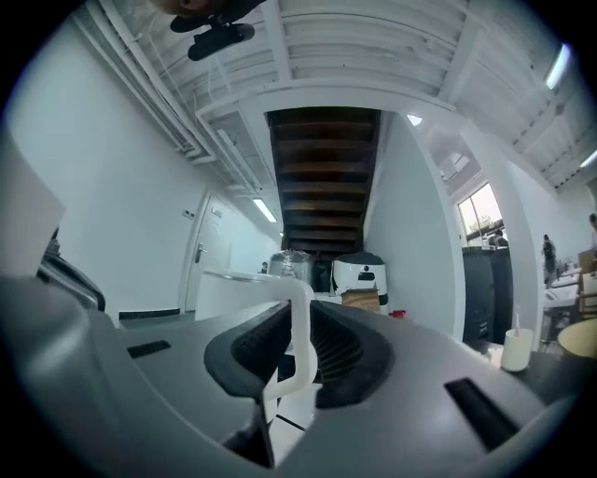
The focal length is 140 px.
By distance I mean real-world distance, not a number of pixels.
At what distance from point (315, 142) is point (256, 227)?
2866 millimetres

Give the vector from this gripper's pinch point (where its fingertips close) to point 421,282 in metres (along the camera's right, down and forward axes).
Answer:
(0.925, 0.289, 0.739)

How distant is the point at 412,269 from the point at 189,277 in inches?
112.40

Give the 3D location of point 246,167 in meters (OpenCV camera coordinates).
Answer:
(-0.870, -1.143, 2.100)

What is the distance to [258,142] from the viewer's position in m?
1.631

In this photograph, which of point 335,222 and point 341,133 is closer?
point 341,133

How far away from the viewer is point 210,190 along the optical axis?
224.2 centimetres

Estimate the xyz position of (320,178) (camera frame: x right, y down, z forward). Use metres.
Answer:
(0.284, -0.804, 1.849)

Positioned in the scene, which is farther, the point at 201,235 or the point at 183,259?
the point at 201,235

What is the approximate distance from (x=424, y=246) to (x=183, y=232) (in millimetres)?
2860

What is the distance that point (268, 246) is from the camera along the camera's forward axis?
4586mm

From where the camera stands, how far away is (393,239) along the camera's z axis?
136.2 cm

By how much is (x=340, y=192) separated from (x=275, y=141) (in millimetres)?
1077

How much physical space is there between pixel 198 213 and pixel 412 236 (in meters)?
2.872

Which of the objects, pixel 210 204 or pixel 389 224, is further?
pixel 210 204

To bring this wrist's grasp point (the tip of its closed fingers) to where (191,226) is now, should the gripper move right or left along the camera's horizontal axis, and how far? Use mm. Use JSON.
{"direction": "left", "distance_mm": 1718}

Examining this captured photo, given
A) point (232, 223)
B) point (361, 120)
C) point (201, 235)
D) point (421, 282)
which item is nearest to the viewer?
point (421, 282)

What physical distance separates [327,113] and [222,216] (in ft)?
8.131

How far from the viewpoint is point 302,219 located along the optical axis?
229.2cm

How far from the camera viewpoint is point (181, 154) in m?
1.562

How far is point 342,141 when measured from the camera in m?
1.485

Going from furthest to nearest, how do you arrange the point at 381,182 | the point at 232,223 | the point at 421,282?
the point at 232,223 → the point at 381,182 → the point at 421,282

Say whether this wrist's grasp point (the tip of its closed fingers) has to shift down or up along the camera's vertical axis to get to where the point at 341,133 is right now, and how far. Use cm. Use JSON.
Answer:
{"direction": "up", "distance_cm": 128.3}

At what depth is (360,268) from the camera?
1.293m

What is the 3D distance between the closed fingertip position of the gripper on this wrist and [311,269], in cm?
148.0

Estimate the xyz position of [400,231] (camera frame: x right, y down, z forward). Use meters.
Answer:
(0.987, -0.051, 1.210)

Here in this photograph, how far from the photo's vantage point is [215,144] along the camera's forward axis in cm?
168.0
